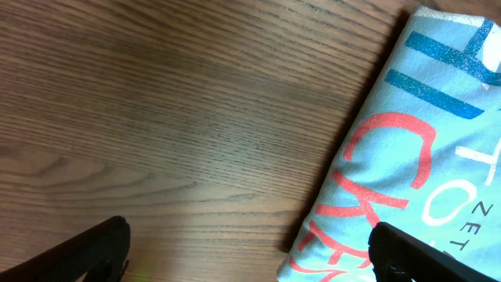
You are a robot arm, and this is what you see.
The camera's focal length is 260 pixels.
### In the left-right direction, how far is the fabric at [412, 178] from the fingers?
11 centimetres right.

### Moving forward 4 centimetres along where it's aimed, does the hand stay short of the fabric? Yes or no?
Yes.

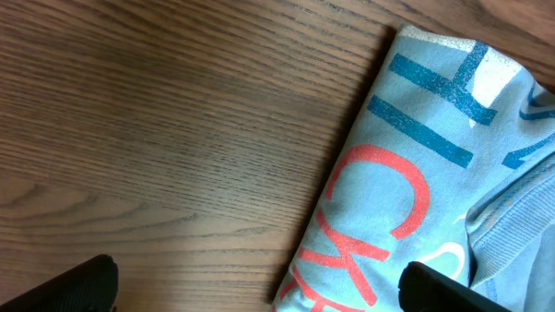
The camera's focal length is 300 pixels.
### In the left-right direction, how far is the fabric at [449, 148] from the fingers?
9 centimetres right.

### Moving forward 2.3 centimetres along where it's aimed, does the hand stay short of the fabric at [449, 148]? Yes or no?
Yes.

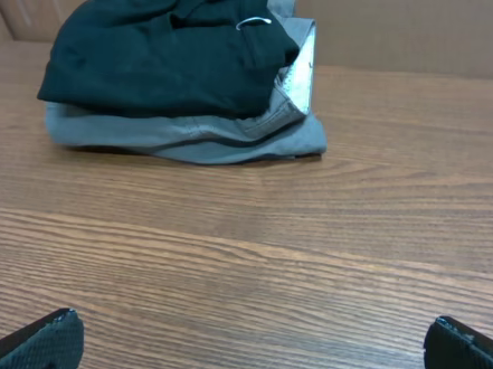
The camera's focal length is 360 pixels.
### In the left-right direction, how far is the fabric at [152, 57] from the fingers?
9 centimetres left.

### Moving forward 60 centimetres along where it's aimed, does the hand stay short of the fabric at [152, 57]? Yes or no?
No.

